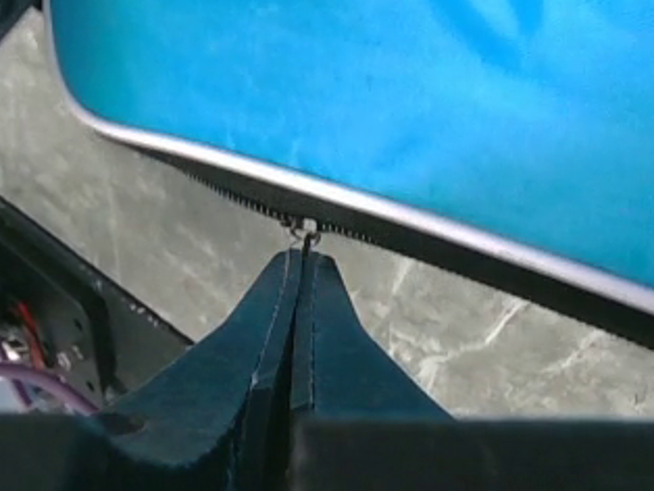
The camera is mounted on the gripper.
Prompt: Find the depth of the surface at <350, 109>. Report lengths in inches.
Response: Looks like 6 inches.

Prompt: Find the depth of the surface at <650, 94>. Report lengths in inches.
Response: Looks like 5 inches.

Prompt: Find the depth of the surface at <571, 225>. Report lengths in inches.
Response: Looks like 5 inches.

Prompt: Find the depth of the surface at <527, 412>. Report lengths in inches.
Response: Looks like 8 inches.

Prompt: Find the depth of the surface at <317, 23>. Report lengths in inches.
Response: Looks like 6 inches.

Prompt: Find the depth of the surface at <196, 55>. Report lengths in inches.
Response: Looks like 7 inches.

